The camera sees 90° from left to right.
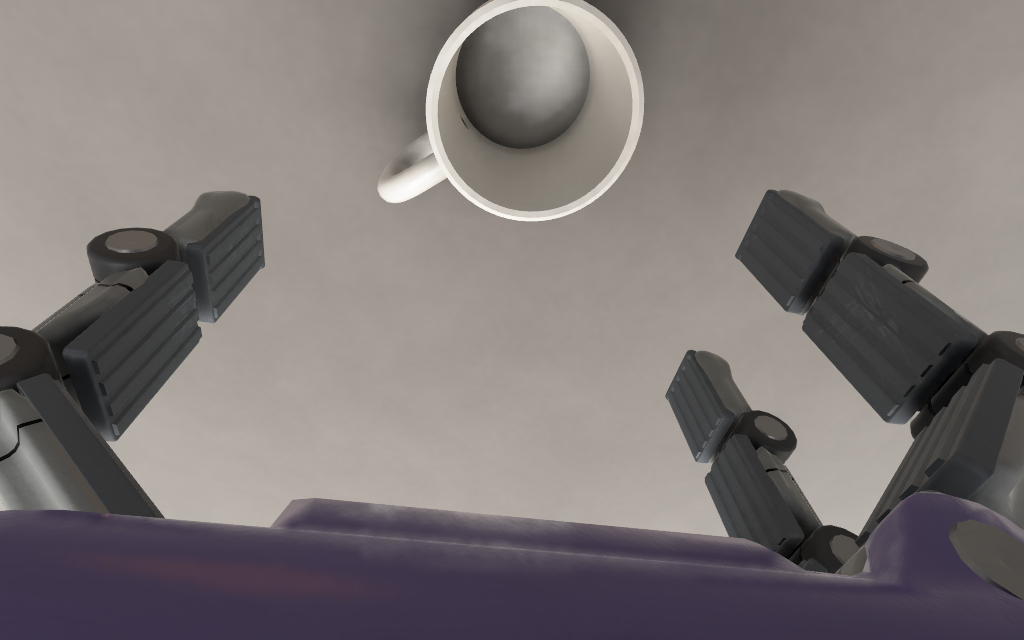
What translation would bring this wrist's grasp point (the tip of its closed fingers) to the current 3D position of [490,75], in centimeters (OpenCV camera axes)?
(-0.7, -10.2, 9.7)

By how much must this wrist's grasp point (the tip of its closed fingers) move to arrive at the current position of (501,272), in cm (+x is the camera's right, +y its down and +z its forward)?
(-0.3, -1.4, 16.3)

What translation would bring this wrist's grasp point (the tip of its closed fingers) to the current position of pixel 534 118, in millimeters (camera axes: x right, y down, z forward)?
(15, -86, 108)

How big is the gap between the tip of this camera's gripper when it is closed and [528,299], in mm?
175

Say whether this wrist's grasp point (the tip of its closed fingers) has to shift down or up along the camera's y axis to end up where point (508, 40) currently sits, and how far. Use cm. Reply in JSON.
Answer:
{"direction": "up", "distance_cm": 11.4}

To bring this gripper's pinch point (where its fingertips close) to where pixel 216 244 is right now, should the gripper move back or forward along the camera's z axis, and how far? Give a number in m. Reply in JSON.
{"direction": "back", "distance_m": 0.034}

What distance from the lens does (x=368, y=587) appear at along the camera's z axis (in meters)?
0.028

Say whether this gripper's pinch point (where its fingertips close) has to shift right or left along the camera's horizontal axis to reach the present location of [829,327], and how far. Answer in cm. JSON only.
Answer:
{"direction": "right", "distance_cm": 7.0}

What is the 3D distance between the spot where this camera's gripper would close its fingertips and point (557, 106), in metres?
0.141

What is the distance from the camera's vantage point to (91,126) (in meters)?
0.255

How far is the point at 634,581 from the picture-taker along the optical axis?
1.29 inches

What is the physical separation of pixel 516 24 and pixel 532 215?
0.099 meters

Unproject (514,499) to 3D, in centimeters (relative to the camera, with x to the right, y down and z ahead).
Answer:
(0.2, 15.1, 43.0)

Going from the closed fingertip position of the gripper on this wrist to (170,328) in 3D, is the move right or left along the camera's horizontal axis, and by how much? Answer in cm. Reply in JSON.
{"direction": "left", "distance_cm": 6.2}

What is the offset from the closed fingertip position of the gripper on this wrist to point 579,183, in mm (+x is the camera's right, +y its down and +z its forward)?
(31, -40, 59)

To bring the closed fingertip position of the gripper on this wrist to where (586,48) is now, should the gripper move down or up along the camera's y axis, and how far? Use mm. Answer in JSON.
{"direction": "up", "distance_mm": 111}

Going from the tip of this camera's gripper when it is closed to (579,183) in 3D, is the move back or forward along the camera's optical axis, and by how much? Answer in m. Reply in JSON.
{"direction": "forward", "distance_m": 0.059}

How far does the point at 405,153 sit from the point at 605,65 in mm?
96

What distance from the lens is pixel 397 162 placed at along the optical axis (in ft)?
0.758

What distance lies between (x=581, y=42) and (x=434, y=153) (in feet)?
0.344
